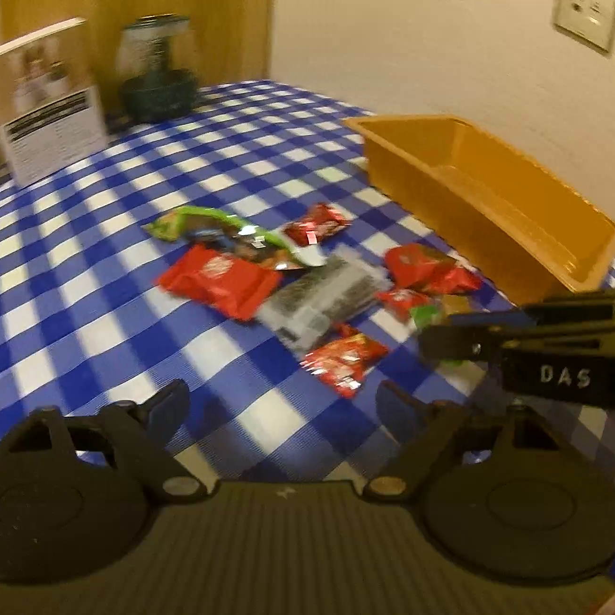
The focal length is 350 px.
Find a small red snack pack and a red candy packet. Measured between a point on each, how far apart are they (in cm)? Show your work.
Small red snack pack: pixel (232, 285), depth ~ 21.6 cm
Red candy packet: pixel (340, 364), depth ~ 20.1 cm
Difference across the image ~ 7.9 cm
Depth difference = 21.6 - 20.1 = 1.5 cm
Straight-line distance = sqrt(difference across the image**2 + depth difference**2) = sqrt(7.9**2 + 1.5**2) = 8.0 cm
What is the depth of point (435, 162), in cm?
39.9
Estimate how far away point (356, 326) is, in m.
0.226
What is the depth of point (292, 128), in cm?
44.9
